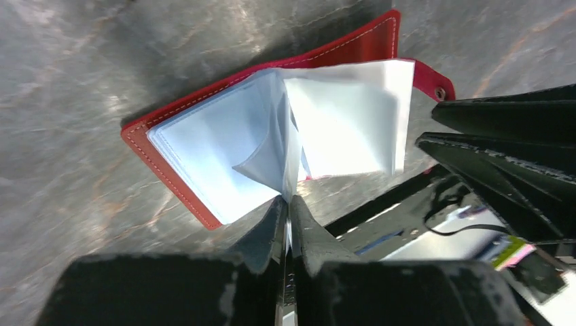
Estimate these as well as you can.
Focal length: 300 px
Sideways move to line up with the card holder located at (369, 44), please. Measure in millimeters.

right: 45 millimeters

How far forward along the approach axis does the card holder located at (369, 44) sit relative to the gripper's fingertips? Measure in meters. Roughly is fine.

0.07 meters

